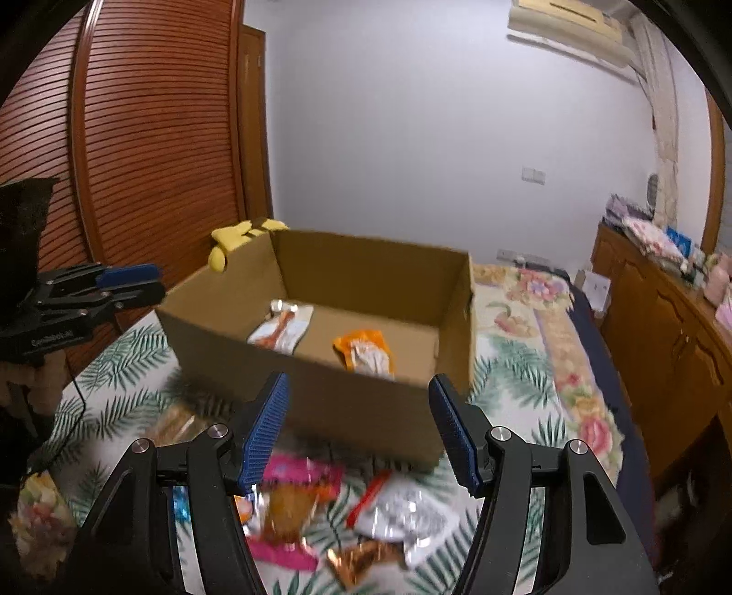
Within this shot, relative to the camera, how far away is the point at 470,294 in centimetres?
25.7

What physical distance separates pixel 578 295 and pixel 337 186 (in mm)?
1728

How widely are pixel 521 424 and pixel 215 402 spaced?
0.354 m

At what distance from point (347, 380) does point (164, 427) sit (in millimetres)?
216

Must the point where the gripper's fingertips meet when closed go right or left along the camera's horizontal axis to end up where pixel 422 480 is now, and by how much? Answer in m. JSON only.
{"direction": "right", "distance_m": 0.057}

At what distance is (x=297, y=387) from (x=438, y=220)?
1.896m

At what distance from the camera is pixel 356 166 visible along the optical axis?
1848mm

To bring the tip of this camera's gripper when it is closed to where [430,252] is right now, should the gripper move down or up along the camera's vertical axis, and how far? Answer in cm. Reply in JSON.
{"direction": "up", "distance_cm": 10.3}

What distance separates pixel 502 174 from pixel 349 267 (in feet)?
5.573

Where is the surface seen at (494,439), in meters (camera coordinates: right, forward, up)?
(0.041, 0.070, -0.041)

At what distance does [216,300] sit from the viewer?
1.077 feet

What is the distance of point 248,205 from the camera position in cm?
116.8

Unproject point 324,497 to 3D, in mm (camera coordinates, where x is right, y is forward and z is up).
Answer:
(-28, 191, -159)

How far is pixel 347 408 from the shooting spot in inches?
7.99

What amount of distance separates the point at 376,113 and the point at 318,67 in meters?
0.590

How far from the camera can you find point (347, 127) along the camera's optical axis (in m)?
1.707

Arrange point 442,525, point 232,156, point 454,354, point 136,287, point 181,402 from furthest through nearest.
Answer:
point 232,156
point 181,402
point 454,354
point 442,525
point 136,287

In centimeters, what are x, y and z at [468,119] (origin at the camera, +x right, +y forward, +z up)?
(70.9, 143.3, 118.2)

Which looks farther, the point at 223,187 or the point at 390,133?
the point at 390,133

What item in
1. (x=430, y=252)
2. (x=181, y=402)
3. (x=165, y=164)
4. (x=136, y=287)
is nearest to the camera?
(x=136, y=287)

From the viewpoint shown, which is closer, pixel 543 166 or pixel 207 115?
pixel 207 115

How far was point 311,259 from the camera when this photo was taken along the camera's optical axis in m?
0.424

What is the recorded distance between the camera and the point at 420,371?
33.5 centimetres

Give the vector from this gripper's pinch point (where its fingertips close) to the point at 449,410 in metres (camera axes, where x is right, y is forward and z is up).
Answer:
(0.031, -0.038, -0.001)

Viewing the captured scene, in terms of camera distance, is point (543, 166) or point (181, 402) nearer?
point (181, 402)

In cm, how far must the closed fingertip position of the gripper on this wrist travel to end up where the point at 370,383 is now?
5.0

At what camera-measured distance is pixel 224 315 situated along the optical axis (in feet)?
1.130
